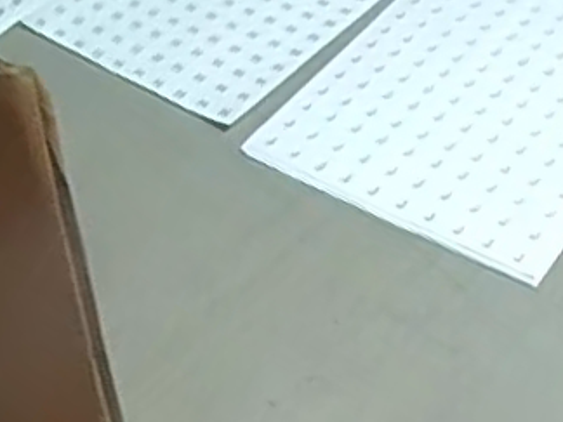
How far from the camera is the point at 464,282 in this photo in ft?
1.117

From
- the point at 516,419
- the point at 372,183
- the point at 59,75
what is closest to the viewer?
the point at 516,419

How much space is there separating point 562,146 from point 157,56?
17.3cm

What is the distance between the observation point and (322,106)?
40.5cm

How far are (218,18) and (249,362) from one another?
0.179m

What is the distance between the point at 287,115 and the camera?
40.4 centimetres

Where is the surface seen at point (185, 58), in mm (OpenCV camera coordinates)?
(-41, -65, 435)

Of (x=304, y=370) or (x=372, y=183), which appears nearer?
(x=304, y=370)

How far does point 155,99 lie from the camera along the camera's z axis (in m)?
0.418

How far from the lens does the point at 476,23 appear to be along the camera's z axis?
1.419ft

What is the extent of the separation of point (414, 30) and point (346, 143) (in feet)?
0.239

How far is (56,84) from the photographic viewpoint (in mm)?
435

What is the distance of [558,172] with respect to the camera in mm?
371

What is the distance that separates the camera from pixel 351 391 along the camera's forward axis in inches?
12.57

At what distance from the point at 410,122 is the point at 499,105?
1.44 inches

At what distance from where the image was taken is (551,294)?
336mm

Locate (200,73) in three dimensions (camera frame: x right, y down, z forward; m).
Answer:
(-0.033, -0.057, 0.426)

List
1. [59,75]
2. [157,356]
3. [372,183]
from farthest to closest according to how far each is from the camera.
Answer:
[59,75] > [372,183] > [157,356]

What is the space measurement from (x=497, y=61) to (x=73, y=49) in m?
0.181

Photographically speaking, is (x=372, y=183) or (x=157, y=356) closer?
(x=157, y=356)

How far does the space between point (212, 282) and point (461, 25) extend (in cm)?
16.4

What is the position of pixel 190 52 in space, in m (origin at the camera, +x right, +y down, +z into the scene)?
(-0.039, -0.067, 0.437)
